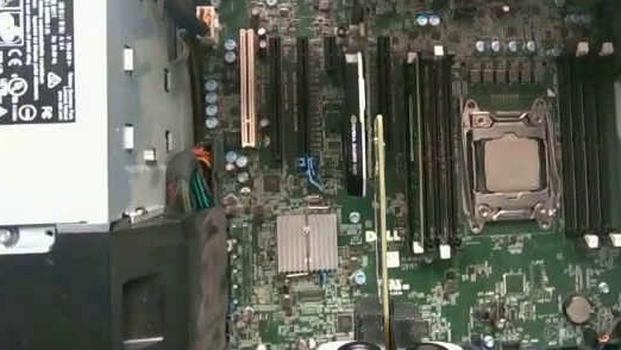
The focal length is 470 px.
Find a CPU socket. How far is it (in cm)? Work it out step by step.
Position in the image: (512, 180)
Edges: (508, 112), (513, 219)
Size in the image = sqrt((513 - 508)**2 + (219 - 112)**2) = 107 px
True size ~ 8.2 cm
Depth = focal length * true size / size in the image = 470 * 8.2 / 107 = 36.0 cm
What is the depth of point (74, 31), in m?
0.204
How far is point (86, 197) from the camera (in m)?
0.202
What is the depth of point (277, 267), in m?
0.348
